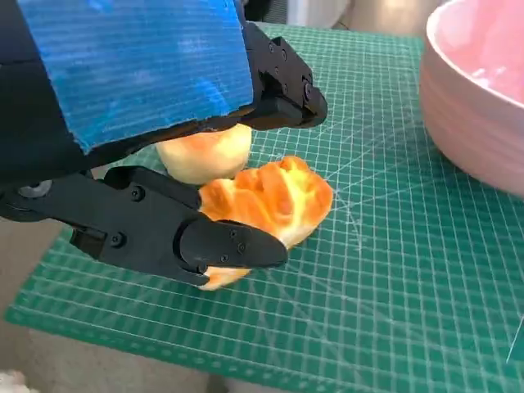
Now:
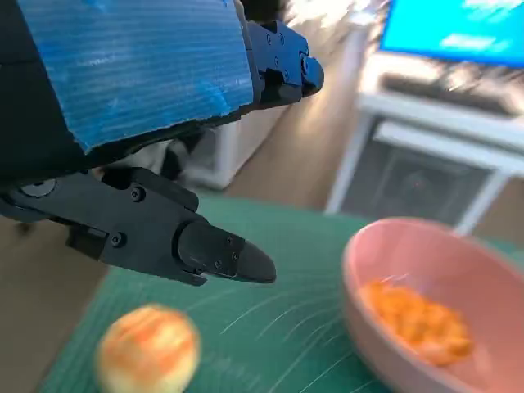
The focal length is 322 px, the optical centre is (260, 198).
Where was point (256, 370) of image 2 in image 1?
[316, 163]
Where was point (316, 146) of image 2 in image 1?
[405, 24]
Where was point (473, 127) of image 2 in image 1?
out of view
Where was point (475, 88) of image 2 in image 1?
out of view
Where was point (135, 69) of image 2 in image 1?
on the gripper
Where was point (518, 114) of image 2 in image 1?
out of view
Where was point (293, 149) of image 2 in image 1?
[376, 29]
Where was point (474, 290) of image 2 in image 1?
out of view
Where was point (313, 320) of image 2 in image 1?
[384, 128]
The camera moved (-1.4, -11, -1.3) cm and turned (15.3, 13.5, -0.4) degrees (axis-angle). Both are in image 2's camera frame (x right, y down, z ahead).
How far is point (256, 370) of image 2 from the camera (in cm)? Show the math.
In image 1: (316, 163)
Lens distortion: small
With the camera's turn undone = (316, 163) rotated by (-15.3, -13.5, 0.4) degrees = (239, 250)
Shift in y = 250 − 370 = -120 px
Pixels from centre = 250 − 198 = 52 px
Depth = (focal length × move down − pixels from centre × move ahead) / shift = (322 × (-11) − 52 × (-1.3)) / (-120) = (-3542 − (-67.6)) / (-120) = -3474.4 / (-120) = 29.0 cm
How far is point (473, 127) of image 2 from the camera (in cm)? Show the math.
In image 1: out of view, so can't triangulate
Depth ≈ 92.8 cm
